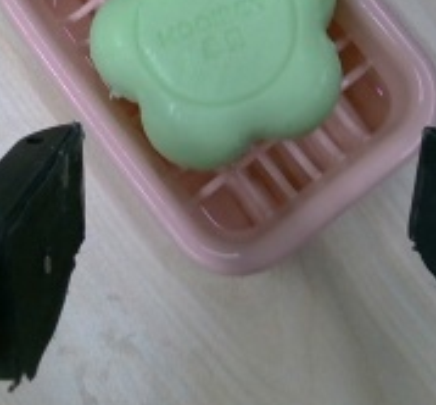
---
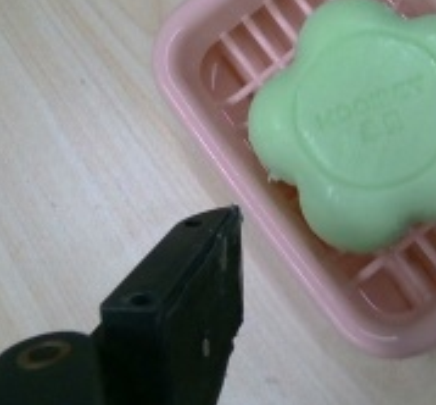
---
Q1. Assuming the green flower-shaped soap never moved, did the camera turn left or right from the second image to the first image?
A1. right

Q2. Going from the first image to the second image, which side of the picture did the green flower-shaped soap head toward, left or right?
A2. right

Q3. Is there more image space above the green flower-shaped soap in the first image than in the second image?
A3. no

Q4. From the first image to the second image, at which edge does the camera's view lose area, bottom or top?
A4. bottom

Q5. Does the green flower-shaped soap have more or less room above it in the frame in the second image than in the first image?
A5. more

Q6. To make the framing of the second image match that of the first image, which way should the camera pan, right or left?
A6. right

